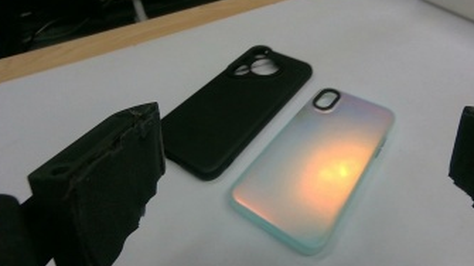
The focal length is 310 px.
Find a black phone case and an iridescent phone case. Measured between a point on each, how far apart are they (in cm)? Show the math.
Black phone case: at (215, 123), depth: about 25.9 cm
Iridescent phone case: at (292, 191), depth: about 22.1 cm
Gap across the image: about 7.8 cm
Depth gap = 25.9 - 22.1 = 3.8 cm
Distance = sqrt(gap across the image^2 + depth gap^2) = sqrt(7.8^2 + 3.8^2) = 8.7 cm
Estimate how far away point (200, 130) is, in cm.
25.3
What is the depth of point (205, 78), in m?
0.319
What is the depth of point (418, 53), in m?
0.351
